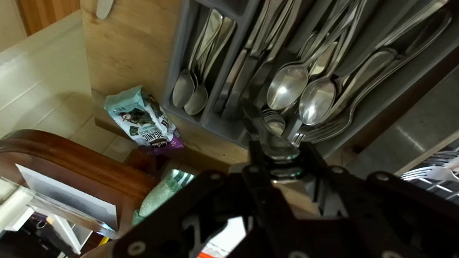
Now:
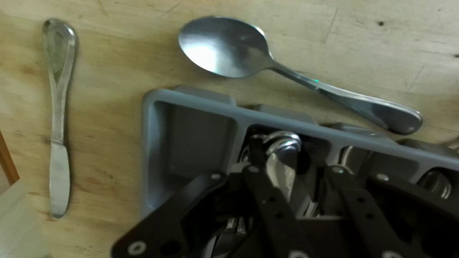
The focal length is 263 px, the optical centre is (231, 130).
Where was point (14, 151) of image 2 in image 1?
out of view
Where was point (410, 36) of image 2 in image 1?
out of view
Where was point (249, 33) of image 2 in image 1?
out of view
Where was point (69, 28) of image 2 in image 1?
out of view
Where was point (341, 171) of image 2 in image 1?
on the gripper
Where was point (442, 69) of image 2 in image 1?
out of view
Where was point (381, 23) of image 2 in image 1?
out of view
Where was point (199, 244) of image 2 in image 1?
on the gripper
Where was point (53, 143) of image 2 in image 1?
out of view
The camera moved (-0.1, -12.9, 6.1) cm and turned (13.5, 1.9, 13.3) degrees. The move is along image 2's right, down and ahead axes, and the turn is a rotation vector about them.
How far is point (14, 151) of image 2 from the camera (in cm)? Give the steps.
Same point in image 1: out of view, so can't triangulate
Depth by eye ≈ 27.7 cm
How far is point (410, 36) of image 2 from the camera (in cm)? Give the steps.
Same point in image 1: out of view, so can't triangulate
Depth by eye ≈ 17.5 cm
